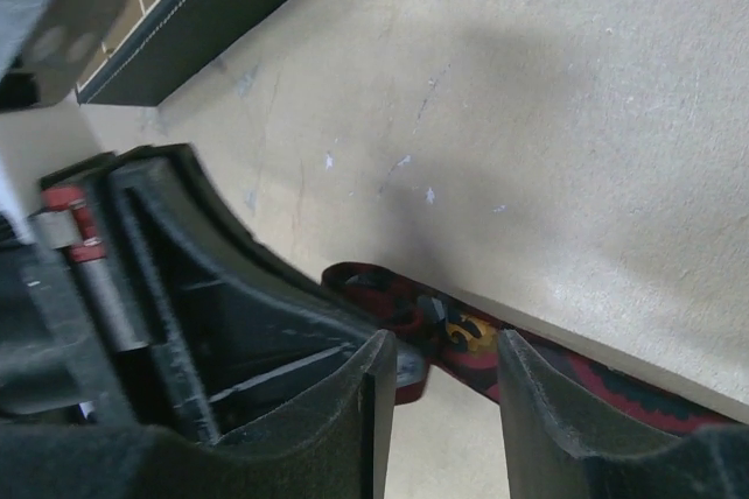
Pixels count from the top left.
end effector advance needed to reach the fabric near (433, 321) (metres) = 0.05
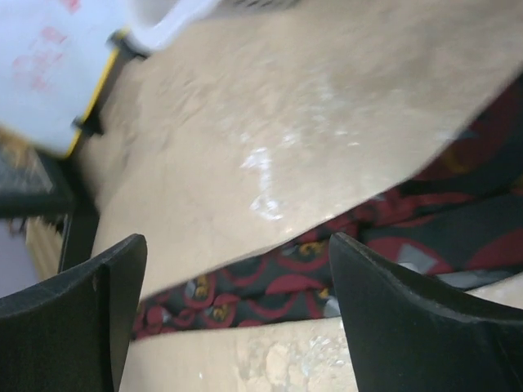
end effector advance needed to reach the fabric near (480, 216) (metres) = 0.02
